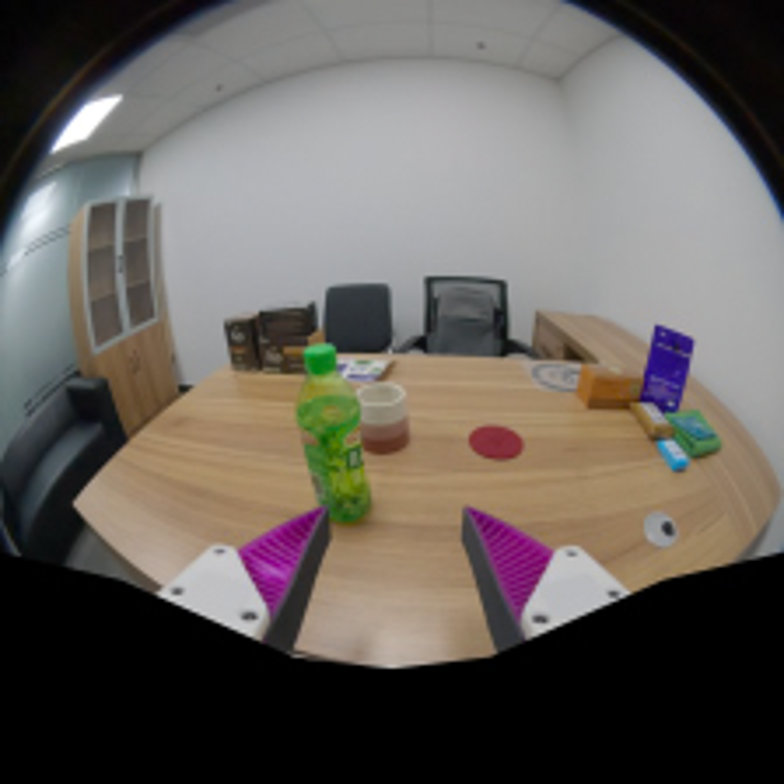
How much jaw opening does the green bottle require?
About 5.4 centimeters.
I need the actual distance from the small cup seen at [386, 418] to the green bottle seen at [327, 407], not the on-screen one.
About 16.0 centimeters.
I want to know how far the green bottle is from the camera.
About 27.2 centimeters.
